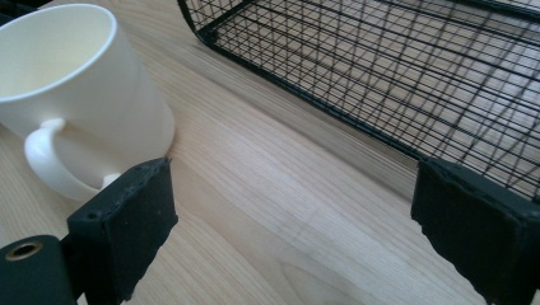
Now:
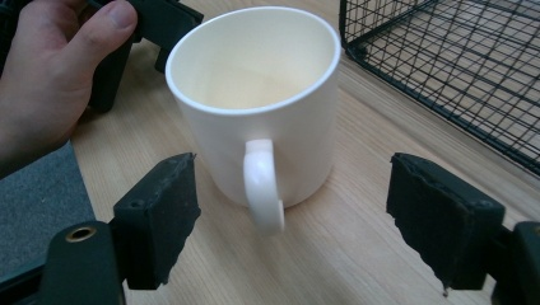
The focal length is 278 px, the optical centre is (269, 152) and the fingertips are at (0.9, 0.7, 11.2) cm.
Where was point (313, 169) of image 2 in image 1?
[140, 142]
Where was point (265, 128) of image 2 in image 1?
[54, 109]
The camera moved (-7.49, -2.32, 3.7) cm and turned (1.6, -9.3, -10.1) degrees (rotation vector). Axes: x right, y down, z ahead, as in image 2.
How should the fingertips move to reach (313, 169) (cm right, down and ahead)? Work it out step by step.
In image 1: (140, 142)
Lens distortion: small
Corrected for the turn = (140, 142) rotated by (-1.6, 9.3, 10.1) degrees = (194, 133)
Disparity in x = 194 - 313 = -119 px
Pixels from centre = 194 - 269 = -75 px
Depth = (focal length * move right - pixels from centre * move ahead) / disparity = (278 * (-7.49) - (-75) * 3.7) / (-119) = (-2082.22 - (-277.5)) / (-119) = -1804.72 / (-119) = 15.2 cm
Right of the camera = (x - centre x) * depth / focal length = (313 - 269) * 15.2 / 278 = 2.4 cm
Down from the camera = (y - centre y) * depth / focal length = (169 - 152) * 15.2 / 278 = 0.9 cm
From the fingertips = (right, down, depth) - fingertips = (2.4, 0.9, 15.2) - (0.9, 0.7, 11.2) = (1.5, 0.2, 4.0) cm
Between the fingers? no
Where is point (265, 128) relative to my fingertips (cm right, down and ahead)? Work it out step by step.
In image 1: (54, 109)
Lens distortion: small
Corrected for the turn = (54, 109) rotated by (-1.6, 9.3, 10.1) degrees = (128, 91)
Disparity in x = 128 - 265 = -137 px
Pixels from centre = 128 - 269 = -141 px
Depth = (focal length * move right - pixels from centre * move ahead) / disparity = (278 * (-7.49) - (-141) * 3.7) / (-137) = (-2082.22 - (-521.7)) / (-137) = -1560.52 / (-137) = 11.4 cm
Right of the camera = (x - centre x) * depth / focal length = (265 - 269) * 11.4 / 278 = -0.2 cm
Down from the camera = (y - centre y) * depth / focal length = (128 - 152) * 11.4 / 278 = -1.0 cm
From the fingertips = (right, down, depth) - fingertips = (-0.2, -1.0, 11.4) - (0.9, 0.7, 11.2) = (-1.1, -1.7, 0.2) cm
Between the fingers? maybe
